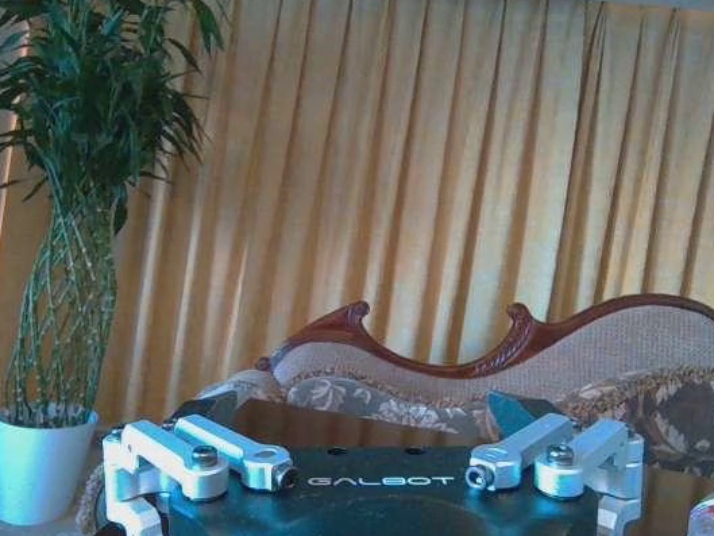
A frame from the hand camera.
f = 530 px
what is distance of the surface at 365,104 to the camera
Reply in plain English.
The distance from the camera to the surface at 365,104 is 2.47 m.
Looking at this photo, what's the depth of the surface at 432,359? Reply in plain English.
The depth of the surface at 432,359 is 2.43 m.
Estimate how far from the lens the surface at 670,242 is. Reply in plain English.
The surface at 670,242 sits 2.44 m from the camera.
I'd like to know which is nearer the camera: the surface at 97,373 or the surface at 238,349. Reply in plain English.
Measured from the camera, the closer of the surface at 97,373 and the surface at 238,349 is the surface at 97,373.
Any idea how far the surface at 670,242 is from the surface at 327,299? Reply in plain English.
The vector from the surface at 670,242 to the surface at 327,299 has a length of 1.57 m.
The surface at 177,16 from the surface at 365,104, distance? Reply in plain English.
Between the surface at 177,16 and the surface at 365,104, the distance is 0.98 m.
Compute the depth of the surface at 327,299 in camera coordinates. Reply in plain English.
Along the camera's viewing axis, the surface at 327,299 is 2.46 m out.
